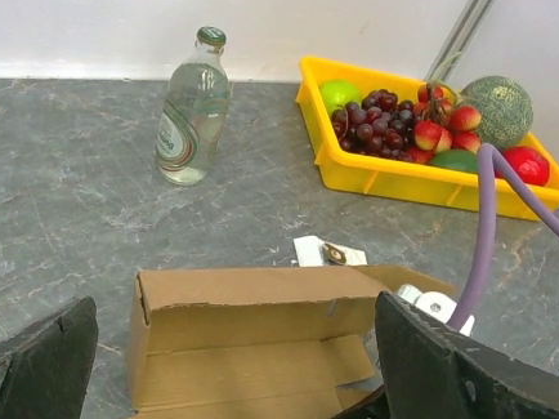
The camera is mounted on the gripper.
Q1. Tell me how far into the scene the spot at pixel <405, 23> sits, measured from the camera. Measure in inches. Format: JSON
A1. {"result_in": 35.8}

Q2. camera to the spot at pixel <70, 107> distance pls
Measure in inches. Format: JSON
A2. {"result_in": 23.9}

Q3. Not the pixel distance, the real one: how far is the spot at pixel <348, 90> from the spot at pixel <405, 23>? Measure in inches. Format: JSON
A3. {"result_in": 10.8}

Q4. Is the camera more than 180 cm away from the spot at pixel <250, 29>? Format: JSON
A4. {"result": false}

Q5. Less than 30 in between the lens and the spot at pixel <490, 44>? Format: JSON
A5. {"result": false}

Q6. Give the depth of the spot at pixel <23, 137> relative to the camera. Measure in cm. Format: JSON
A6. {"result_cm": 54.5}

